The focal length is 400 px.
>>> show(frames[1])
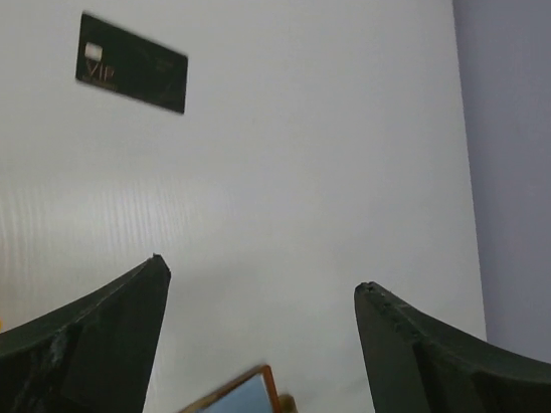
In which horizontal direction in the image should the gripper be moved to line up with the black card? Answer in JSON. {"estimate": "left"}
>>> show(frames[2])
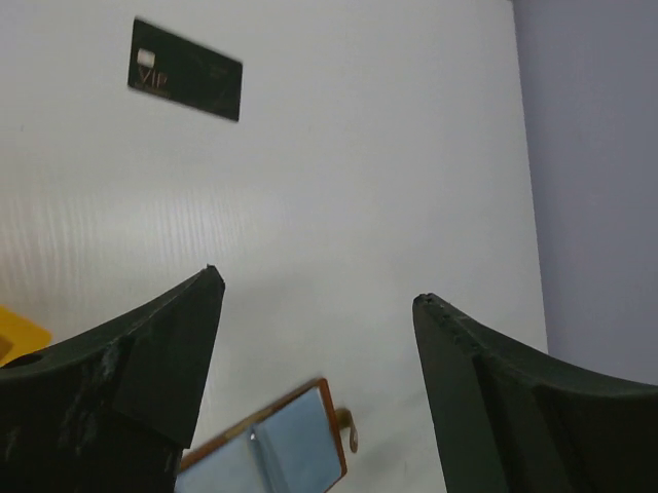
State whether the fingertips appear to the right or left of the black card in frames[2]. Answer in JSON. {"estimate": "right"}
